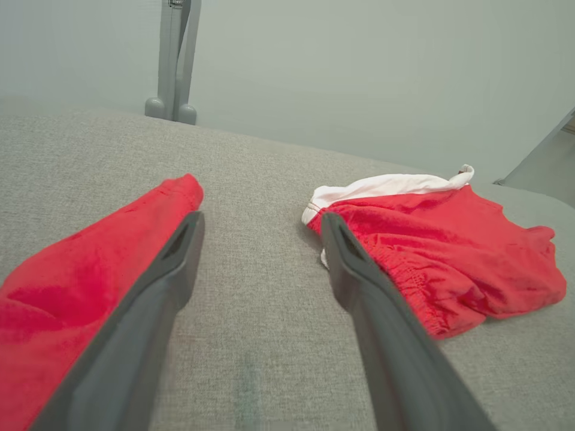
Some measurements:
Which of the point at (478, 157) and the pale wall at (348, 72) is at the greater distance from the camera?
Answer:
Farther: the point at (478, 157)
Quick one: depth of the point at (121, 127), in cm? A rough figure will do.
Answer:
Roughly 28 centimetres.
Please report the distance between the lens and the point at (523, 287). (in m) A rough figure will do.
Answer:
It's roughly 0.24 metres from the lens.
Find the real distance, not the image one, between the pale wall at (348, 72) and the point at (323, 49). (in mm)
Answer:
About 74 millimetres apart.
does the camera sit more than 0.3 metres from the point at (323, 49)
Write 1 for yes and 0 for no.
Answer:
1
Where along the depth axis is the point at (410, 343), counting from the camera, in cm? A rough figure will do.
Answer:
The point at (410, 343) sits about 6 centimetres away.
